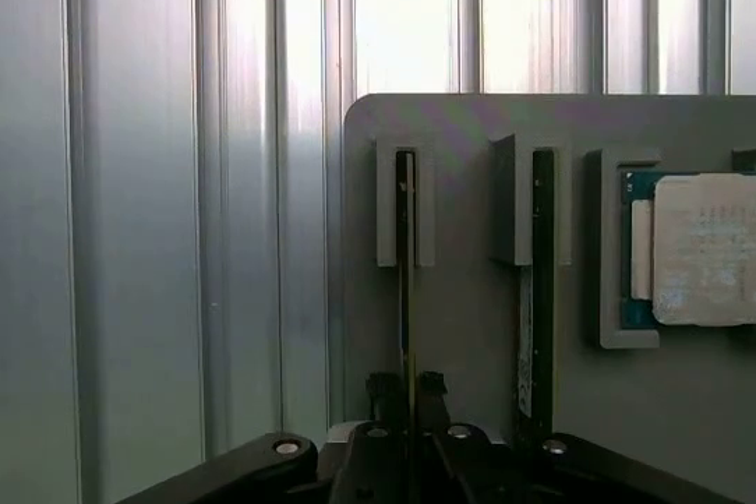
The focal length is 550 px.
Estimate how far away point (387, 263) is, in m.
0.14
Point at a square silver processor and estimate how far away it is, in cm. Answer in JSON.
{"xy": [726, 228], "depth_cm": 15.5}
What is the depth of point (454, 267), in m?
0.17
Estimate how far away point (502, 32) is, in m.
0.17
